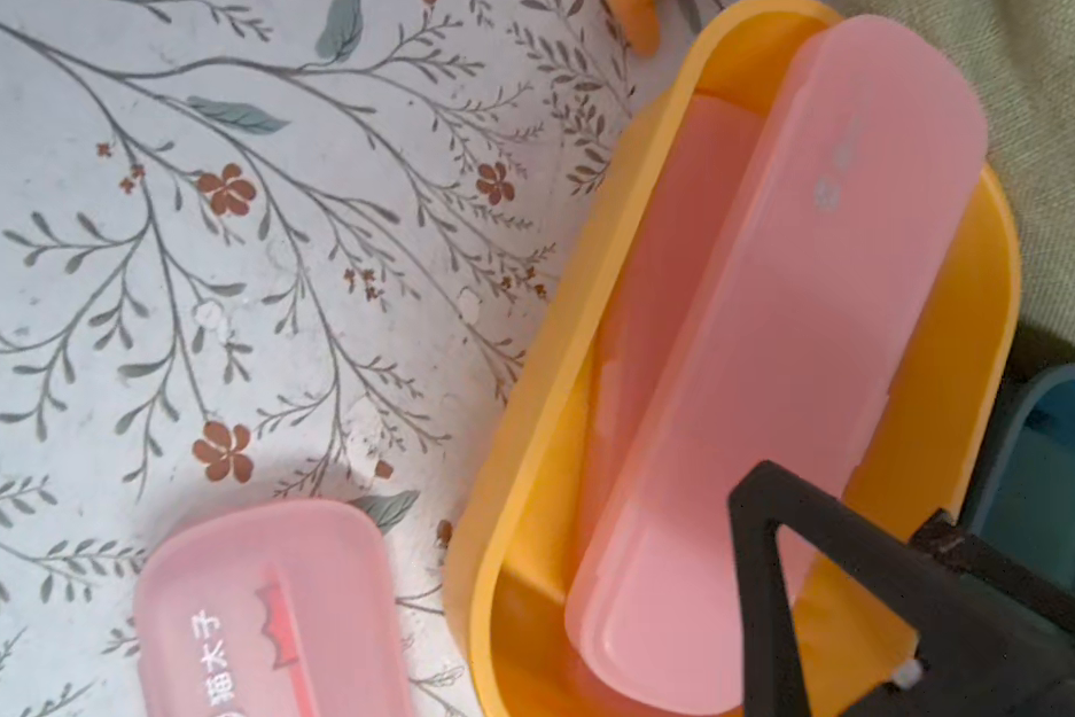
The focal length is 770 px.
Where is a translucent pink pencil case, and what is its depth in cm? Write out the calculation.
Location: (849, 202)
Endpoints: (602, 678), (919, 39)
Apparent span = √((919 - 602)² + (678 - 39)²) = 713 px
Physical span ≈ 21.0 cm
Distance = focal length × physical span / apparent span = 770 × 21.0 / 713 = 22.7 cm
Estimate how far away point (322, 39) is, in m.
0.245
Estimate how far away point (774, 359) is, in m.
0.240
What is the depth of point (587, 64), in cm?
28.3
